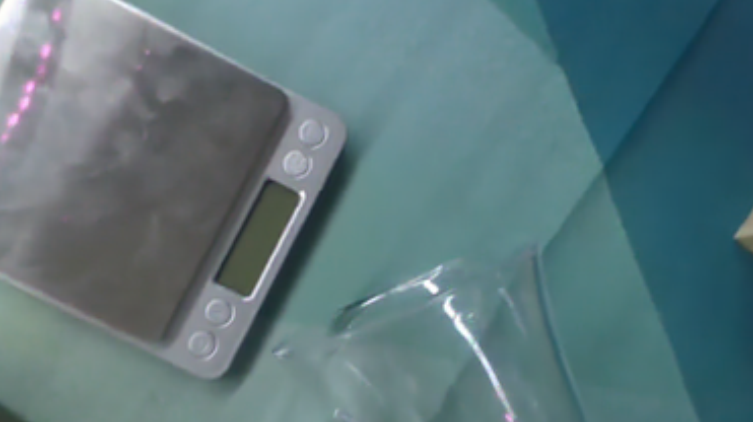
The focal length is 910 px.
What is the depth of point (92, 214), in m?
0.309
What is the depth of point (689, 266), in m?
0.345
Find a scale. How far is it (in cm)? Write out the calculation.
Pixel: (120, 169)
Edge pixels: (50, 300), (189, 39)
Apparent span = sqrt((189 - 50)^2 + (300 - 39)^2) = 296 px
Physical span: about 10.1 cm
Distance from the camera = focal length * physical span / apparent span = 910 * 10.1 / 296 = 31.1 cm
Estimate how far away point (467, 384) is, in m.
0.333
